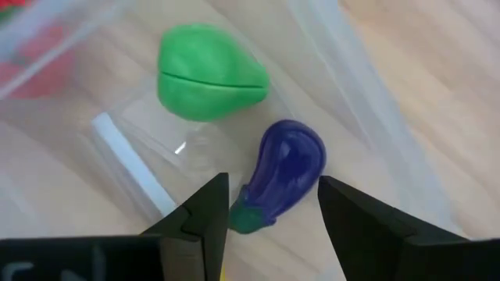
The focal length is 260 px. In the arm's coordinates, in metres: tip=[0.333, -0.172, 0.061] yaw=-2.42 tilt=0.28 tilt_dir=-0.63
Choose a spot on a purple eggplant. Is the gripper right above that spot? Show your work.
Purple eggplant: at (285, 176)
Spot straight below the gripper: (272, 175)
Offset right in the image ≈ 0.007 m
Offset up in the image ≈ -0.001 m
Image right, in the arm's axes = (cos(yaw), sin(yaw)) = (cos(-2.42), sin(-2.42)) = (-0.751, -0.661)
Image up, in the arm's axes = (-sin(yaw), cos(yaw)) = (0.661, -0.751)
Move = offset right · image right + offset up · image up = 0.007 · (-0.751, -0.661) + (-0.001) · (0.661, -0.751) = (-0.006, -0.004) m
New position = tip + move = (0.333, -0.172) + (-0.006, -0.004) = (0.327, -0.176) m
Distance to move = √((-0.006)² + (-0.004)²) = 0.007 m
Lined up (within 0.02 m)? 0.007 < 0.02, so yes
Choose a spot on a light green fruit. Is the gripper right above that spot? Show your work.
Light green fruit: at (211, 70)
Spot straight below the gripper: (272, 175)
Offset right in the image ≈ -0.030 m
Offset up in the image ≈ 0.053 m
Image right, in the arm's axes = (cos(yaw), sin(yaw)) = (cos(-2.42), sin(-2.42)) = (-0.751, -0.661)
Image up, in the arm's axes = (-sin(yaw), cos(yaw)) = (0.661, -0.751)
Move = offset right · image right + offset up · image up = -0.030 · (-0.751, -0.661) + 0.053 · (0.661, -0.751) = (0.058, -0.020) m
New position = tip + move = (0.333, -0.172) + (0.058, -0.020) = (0.391, -0.192) m
Distance to move = √(0.058² + (-0.020)²) = 0.061 m
Lined up (within 0.02 m)? 0.061 ≥ 0.02, so no
